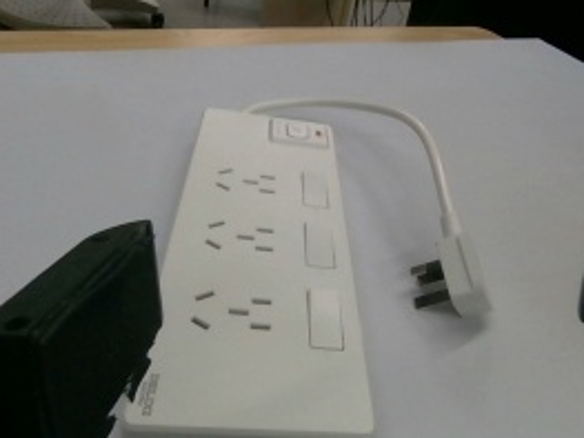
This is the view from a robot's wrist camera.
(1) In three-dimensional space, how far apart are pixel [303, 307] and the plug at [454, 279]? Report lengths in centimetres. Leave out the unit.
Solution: 7.6
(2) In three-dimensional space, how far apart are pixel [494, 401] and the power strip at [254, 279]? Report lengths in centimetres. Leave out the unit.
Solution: 11.8
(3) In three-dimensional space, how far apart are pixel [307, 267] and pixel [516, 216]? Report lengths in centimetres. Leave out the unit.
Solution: 17.9
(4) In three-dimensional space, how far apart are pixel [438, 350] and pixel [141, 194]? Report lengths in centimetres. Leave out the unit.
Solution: 18.0
